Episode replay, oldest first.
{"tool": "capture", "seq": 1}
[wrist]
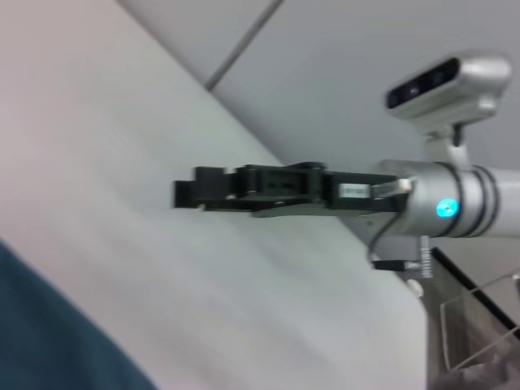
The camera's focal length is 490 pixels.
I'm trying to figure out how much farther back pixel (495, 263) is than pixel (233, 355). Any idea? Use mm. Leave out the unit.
1840
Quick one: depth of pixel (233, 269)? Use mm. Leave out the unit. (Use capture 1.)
424
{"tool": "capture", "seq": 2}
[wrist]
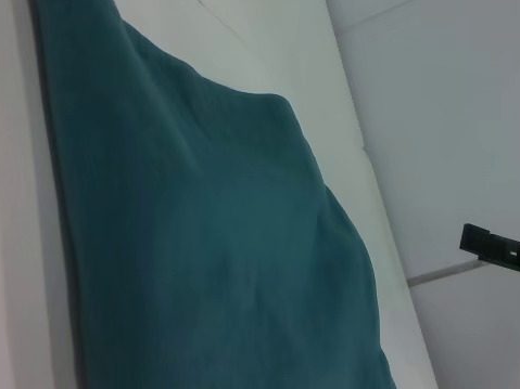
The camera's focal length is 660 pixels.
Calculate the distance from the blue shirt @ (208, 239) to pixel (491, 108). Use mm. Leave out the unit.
644
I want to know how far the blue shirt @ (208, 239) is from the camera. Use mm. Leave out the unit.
285
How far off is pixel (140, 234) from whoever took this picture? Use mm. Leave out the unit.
255
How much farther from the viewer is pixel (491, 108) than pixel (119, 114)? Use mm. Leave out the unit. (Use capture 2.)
559
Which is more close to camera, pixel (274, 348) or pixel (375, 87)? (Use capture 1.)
pixel (274, 348)
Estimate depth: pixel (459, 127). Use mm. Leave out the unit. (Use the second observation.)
846
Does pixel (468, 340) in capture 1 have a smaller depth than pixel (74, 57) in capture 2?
no
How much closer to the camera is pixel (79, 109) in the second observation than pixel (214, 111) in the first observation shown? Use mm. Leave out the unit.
302
